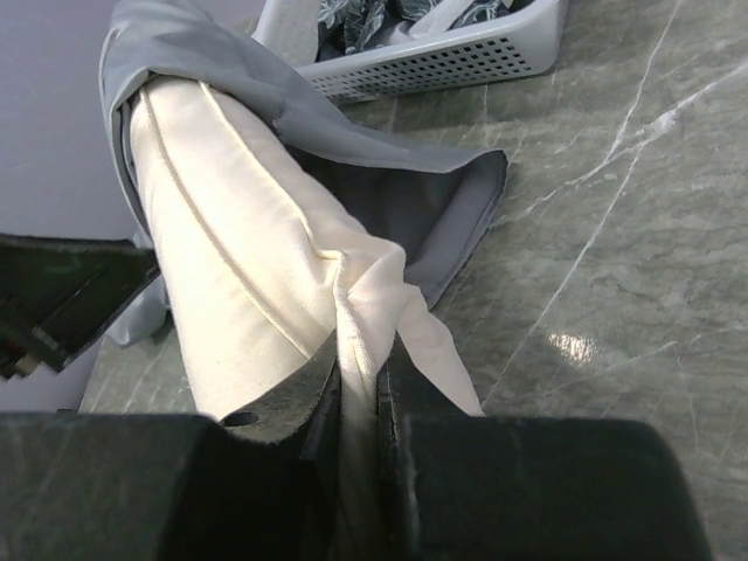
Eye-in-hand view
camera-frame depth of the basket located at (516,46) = 0.360m.
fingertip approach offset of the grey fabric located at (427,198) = 0.245m.
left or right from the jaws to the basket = Right.
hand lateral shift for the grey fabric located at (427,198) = Right by 0.043m.
